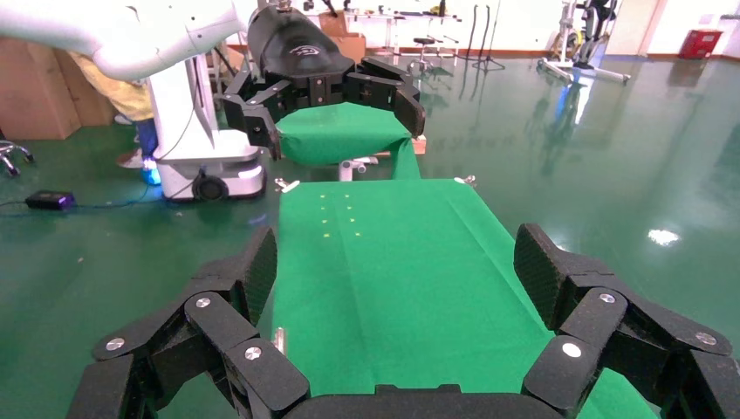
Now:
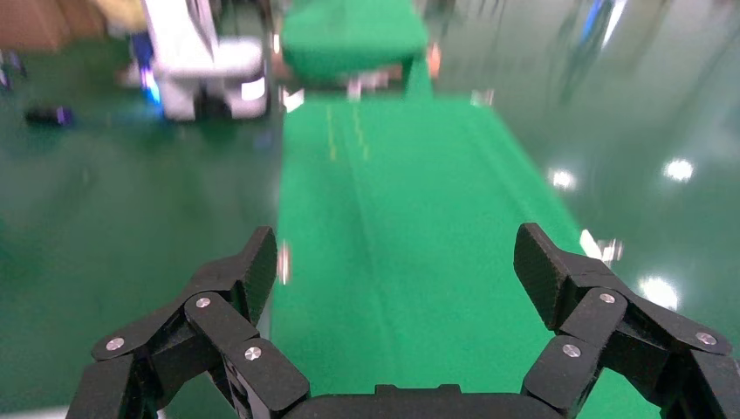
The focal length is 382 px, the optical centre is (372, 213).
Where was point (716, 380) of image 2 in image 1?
on the gripper
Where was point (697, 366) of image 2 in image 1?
on the gripper
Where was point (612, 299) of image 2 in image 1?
on the gripper
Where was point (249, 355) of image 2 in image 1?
on the gripper
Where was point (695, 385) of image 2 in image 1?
on the gripper
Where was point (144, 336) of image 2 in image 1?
on the gripper
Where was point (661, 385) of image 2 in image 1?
on the gripper
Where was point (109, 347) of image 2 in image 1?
on the gripper
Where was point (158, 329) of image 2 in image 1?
on the gripper
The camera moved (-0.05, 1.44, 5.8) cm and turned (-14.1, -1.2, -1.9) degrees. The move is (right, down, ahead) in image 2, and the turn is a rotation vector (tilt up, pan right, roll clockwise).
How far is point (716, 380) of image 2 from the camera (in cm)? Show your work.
Same point in image 1: it moves with the camera, so can't triangulate
Depth ~ 7.6 cm
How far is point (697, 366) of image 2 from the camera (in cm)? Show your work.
Same point in image 1: it moves with the camera, so can't triangulate
Depth ~ 7.9 cm
